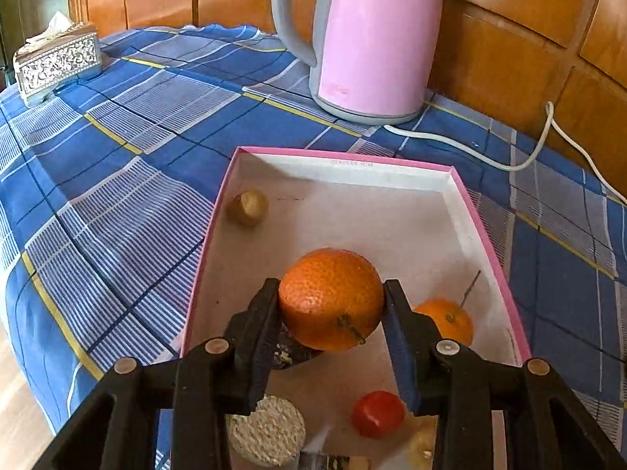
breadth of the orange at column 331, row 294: 0.04 m
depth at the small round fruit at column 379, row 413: 0.12 m
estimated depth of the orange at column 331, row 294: 0.10 m
